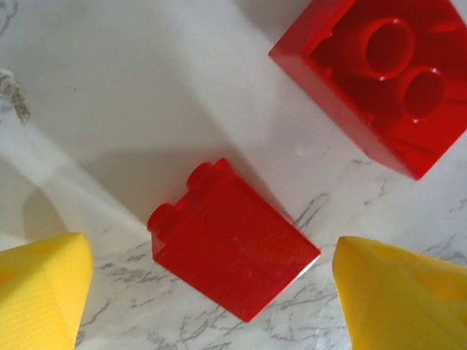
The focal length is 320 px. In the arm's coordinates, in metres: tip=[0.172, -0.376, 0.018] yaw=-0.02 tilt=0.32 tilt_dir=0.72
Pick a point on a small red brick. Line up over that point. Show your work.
Small red brick: at (231, 247)
Going straight down, the gripper lands at: (212, 251)
Error right in the image ≈ 0.003 m
Error up in the image ≈ 0.006 m
Image right, in the arm's axes = (cos(yaw), sin(yaw)) = (cos(-0.02), sin(-0.02)) = (1.000, -0.020)
Image up, in the arm's axes = (-sin(yaw), cos(yaw)) = (0.020, 1.000)
Move = error right * image right + error up * image up = 0.003 * (1.000, -0.020) + 0.006 * (0.020, 1.000) = (0.003, 0.006) m
Goal = tip + move = (0.172, -0.376) + (0.003, 0.006) = (0.175, -0.370) m
Distance to move = sqrt(0.003^2 + 0.006^2) = 0.007 m
Lined up to begin with (within 0.02 m)? 0.007 < 0.02, so yes
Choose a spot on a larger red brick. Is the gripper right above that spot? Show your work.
Larger red brick: at (383, 54)
Going straight down, the gripper lands at: (212, 251)
Error right in the image ≈ 0.036 m
Error up in the image ≈ 0.057 m
Image right, in the arm's axes = (cos(yaw), sin(yaw)) = (cos(-0.02), sin(-0.02)) = (1.000, -0.020)
Image up, in the arm's axes = (-sin(yaw), cos(yaw)) = (0.020, 1.000)
Move = error right * image right + error up * image up = 0.036 * (1.000, -0.020) + 0.057 * (0.020, 1.000) = (0.037, 0.056) m
Goal = tip + move = (0.172, -0.376) + (0.037, 0.056) = (0.209, -0.320) m
Distance to move = sqrt(0.037^2 + 0.056^2) = 0.067 m
Lined up (within 0.02 m)? 0.067 >= 0.02, so no
